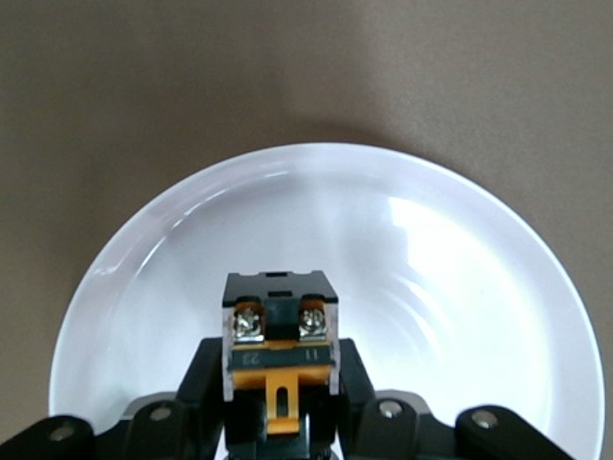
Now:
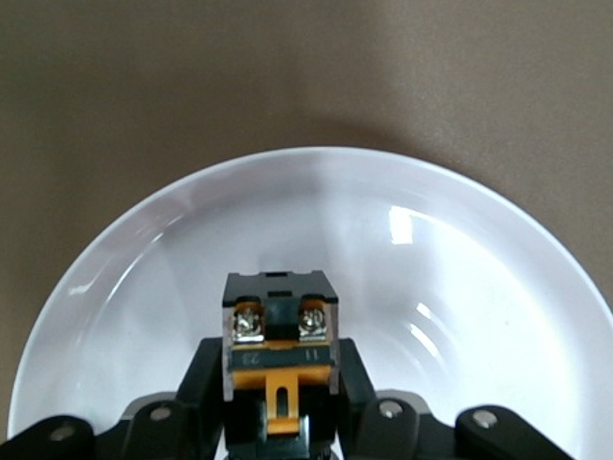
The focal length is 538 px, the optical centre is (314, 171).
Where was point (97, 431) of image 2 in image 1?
on the gripper
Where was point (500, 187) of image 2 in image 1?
[471, 172]
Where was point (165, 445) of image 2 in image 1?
on the gripper
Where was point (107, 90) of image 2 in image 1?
[116, 102]
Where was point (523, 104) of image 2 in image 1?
[487, 98]
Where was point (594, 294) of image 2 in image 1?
[556, 261]
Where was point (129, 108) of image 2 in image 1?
[136, 118]
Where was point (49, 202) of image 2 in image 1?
[67, 206]
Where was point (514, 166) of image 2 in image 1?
[482, 153]
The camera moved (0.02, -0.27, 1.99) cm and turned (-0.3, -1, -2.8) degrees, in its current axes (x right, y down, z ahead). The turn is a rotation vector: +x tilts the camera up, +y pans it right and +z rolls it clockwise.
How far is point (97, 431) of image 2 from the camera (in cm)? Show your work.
Match in image 1: it moves with the camera, so can't triangulate
Depth by eye: about 16.7 cm
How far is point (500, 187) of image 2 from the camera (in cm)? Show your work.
Match in image 1: (471, 172)
Lens distortion: small
Corrected for the turn = (471, 172) rotated by (0.3, 1, 2.8) degrees = (481, 177)
Disparity in x = 481 - 500 = -19 px
Pixels from centre = 481 - 314 = 167 px
Depth = (focal length * move right - pixels from centre * move ahead) / disparity = (538 * 0.02 - 167 * 1.99) / (-19) = (10.76 - 332.33) / (-19) = -321.57 / (-19) = 16.9 cm
